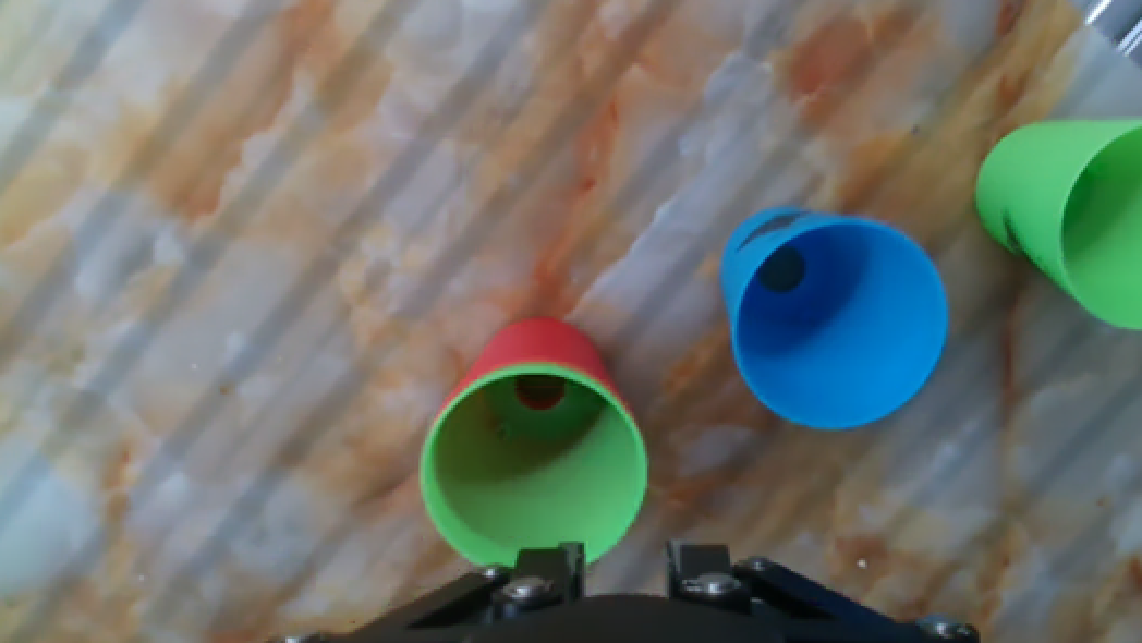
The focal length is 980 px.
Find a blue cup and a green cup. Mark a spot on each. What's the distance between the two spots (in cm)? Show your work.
Blue cup: pixel (831, 282), depth: about 42.3 cm
Green cup: pixel (1125, 201), depth: about 40.6 cm
Offset across the image: about 12.2 cm
Depth offset = 42.3 - 40.6 = 1.7 cm
Distance = sqrt(offset across the image^2 + depth offset^2) = sqrt(12.2^2 + 1.7^2) = 12.3 cm
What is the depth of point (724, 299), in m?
0.396
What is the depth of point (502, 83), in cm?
39.8
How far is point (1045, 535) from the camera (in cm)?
47.0
